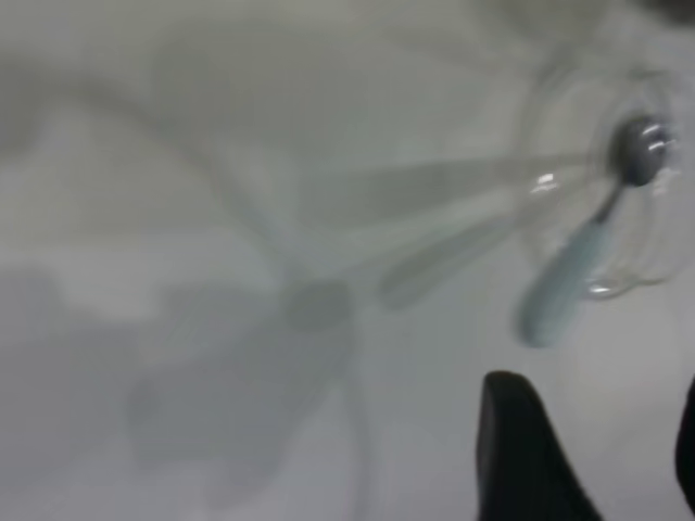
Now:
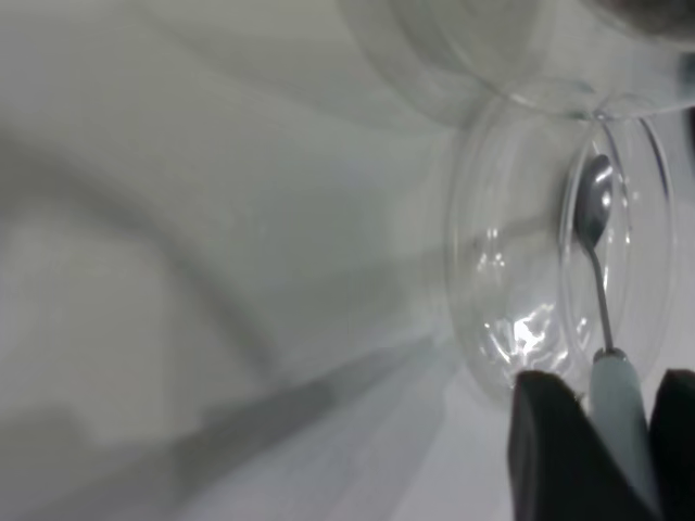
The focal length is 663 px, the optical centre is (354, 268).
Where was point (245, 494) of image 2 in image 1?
[384, 302]
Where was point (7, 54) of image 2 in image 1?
[289, 45]
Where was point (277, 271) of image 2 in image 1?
[412, 175]
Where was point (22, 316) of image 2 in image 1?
[286, 179]
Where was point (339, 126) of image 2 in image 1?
[458, 88]
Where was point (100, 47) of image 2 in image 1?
[330, 41]
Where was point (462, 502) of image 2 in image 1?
[525, 353]
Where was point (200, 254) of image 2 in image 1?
[370, 159]
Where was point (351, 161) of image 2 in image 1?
[464, 111]
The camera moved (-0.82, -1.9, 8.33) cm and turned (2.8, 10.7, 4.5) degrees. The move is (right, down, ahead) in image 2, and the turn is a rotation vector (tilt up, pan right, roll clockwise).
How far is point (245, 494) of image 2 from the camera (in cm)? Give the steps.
Same point in image 1: (384, 302)
Lens distortion: small
Corrected for the turn = (384, 302) rotated by (-2.8, -10.7, -4.5) degrees = (263, 338)
Shift in y = 338 - 494 = -156 px
Pixels from centre = 338 - 268 = 70 px
Depth = (focal length × move down - pixels from centre × move ahead) / shift = (663 × (-1.9) - 70 × 8.33) / (-156) = (-1259.7 - 583.1) / (-156) = -1842.8 / (-156) = 11.8 cm
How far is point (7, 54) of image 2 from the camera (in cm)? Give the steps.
Same point in image 1: (289, 45)
Lens distortion: small
Corrected for the turn = (289, 45) rotated by (-2.8, -10.7, -4.5) degrees = (145, 83)
Shift in x = 145 - 7 = 138 px
Pixels from centre = 145 - 354 = -209 px
Depth = (focal length × move right - pixels from centre × move ahead) / shift = (663 × (-0.82) - (-209) × 8.33) / 138 = (-543.66 - (-1740.97)) / 138 = 1197.31 / 138 = 8.7 cm
